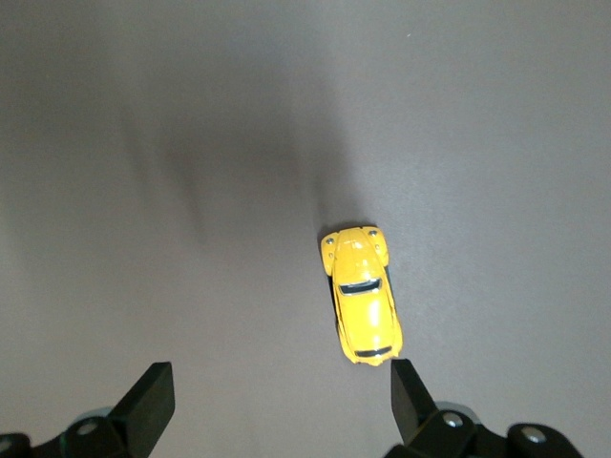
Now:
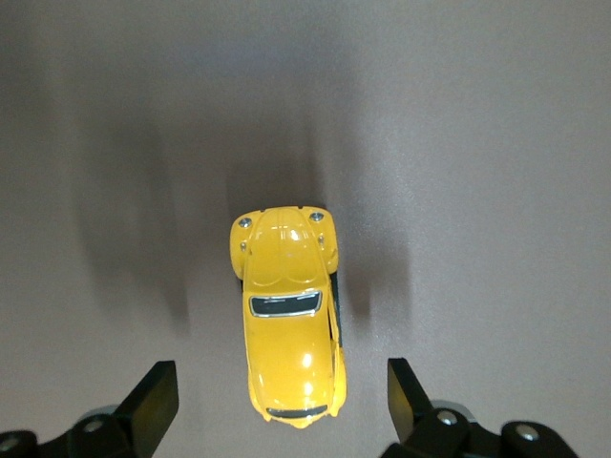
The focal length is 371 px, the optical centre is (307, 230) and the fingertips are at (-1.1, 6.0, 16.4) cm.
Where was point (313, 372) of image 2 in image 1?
[379, 328]
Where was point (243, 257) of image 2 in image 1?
[331, 261]
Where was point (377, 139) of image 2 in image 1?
[404, 179]
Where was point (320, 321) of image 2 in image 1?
[381, 296]
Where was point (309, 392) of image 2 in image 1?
[378, 341]
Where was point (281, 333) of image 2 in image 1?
[359, 305]
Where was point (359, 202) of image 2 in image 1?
[397, 219]
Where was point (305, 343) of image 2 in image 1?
[374, 310]
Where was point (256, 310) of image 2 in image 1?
[343, 292]
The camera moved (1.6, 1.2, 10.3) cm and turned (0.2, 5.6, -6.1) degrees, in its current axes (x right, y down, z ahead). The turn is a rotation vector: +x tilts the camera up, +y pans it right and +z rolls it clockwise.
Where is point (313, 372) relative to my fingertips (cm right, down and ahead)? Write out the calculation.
In image 1: (379, 328)
Lens distortion: small
Without the rotation = (379, 328) rotated by (-0.2, -5.6, 6.1) degrees = (331, 333)
Shift in y = 333 - 372 = -39 px
Pixels from centre = 333 - 230 = 103 px
Depth = (focal length * move down - pixels from centre * move ahead) / shift = (371 * 1.2 - 103 * 10.3) / (-39) = (445.2 - 1060.9) / (-39) = -615.7 / (-39) = 15.8 cm
Right of the camera = (x - centre x) * depth / focal length = (313 - 307) * 15.8 / 371 = 0.3 cm
Down from the camera = (y - centre y) * depth / focal length = (372 - 230) * 15.8 / 371 = 6.0 cm
Offset = (right, down, depth) - fingertips = (0.3, 6.0, 15.8) - (-1.1, 6.0, 16.4) = (1.4, 0.0, -0.6) cm
Would the fingertips close on that exact spot? yes
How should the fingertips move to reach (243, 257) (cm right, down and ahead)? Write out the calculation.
In image 1: (331, 261)
Lens distortion: small
Without the rotation = (331, 261) rotated by (-0.2, -5.6, 6.1) degrees = (291, 263)
Shift in x = 291 - 243 = 48 px
Pixels from centre = 291 - 307 = -16 px
Depth = (focal length * move right - pixels from centre * move ahead) / shift = (371 * 1.6 - (-16) * 10.3) / 48 = (593.6 - (-164.8)) / 48 = 758.4 / 48 = 15.8 cm
Right of the camera = (x - centre x) * depth / focal length = (243 - 307) * 15.8 / 371 = -2.7 cm
Down from the camera = (y - centre y) * depth / focal length = (257 - 230) * 15.8 / 371 = 1.1 cm
Offset = (right, down, depth) - fingertips = (-2.7, 1.1, 15.8) - (-1.1, 6.0, 16.4) = (-1.6, -4.9, -0.6) cm
Would the fingertips close on that exact spot? no
